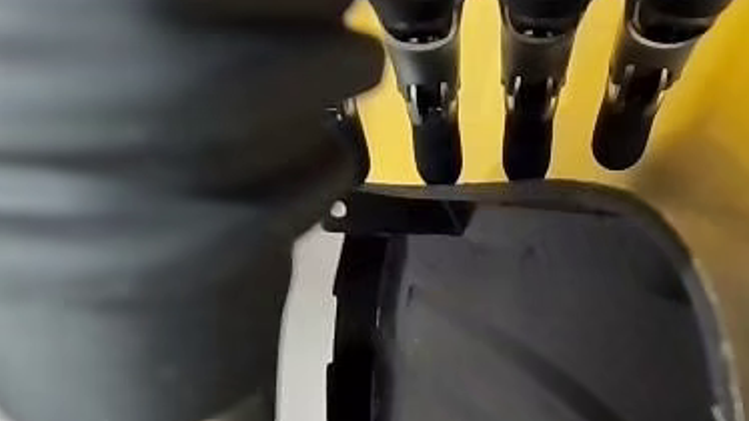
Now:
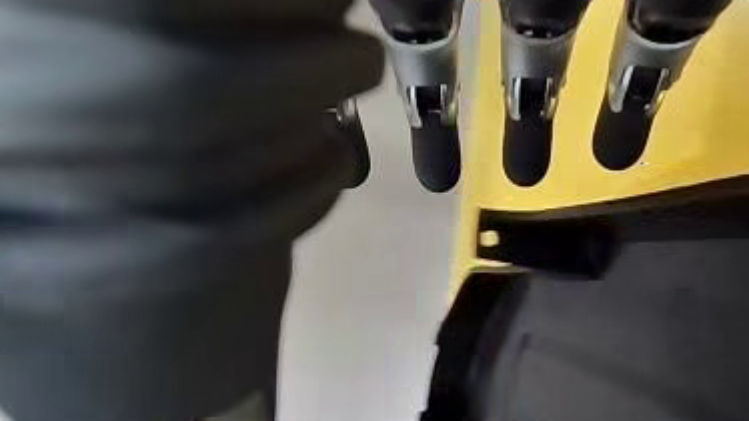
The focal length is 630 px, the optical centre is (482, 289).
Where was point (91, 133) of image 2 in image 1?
on the gripper
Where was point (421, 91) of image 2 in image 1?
on the gripper
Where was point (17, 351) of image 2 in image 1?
on the gripper
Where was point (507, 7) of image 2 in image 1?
on the gripper
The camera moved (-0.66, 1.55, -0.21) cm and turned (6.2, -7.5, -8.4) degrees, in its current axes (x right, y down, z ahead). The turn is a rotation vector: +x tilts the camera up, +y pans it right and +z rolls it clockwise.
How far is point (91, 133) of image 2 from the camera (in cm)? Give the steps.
Same point in image 1: it moves with the camera, so can't triangulate
Depth ≈ 4.6 cm
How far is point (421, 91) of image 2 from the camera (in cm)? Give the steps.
Same point in image 1: it moves with the camera, so can't triangulate
Depth ≈ 15.6 cm
